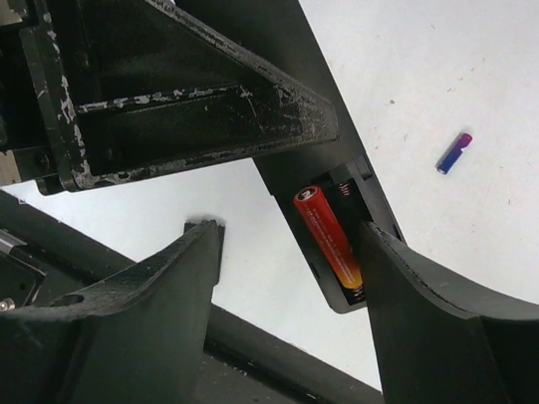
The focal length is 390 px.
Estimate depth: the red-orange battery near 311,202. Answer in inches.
5.4 inches.
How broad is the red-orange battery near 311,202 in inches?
0.4 inches.
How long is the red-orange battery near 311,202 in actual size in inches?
1.7 inches.
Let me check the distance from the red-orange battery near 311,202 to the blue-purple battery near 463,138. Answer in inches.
11.0 inches.
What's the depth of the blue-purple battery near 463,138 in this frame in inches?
14.3 inches.
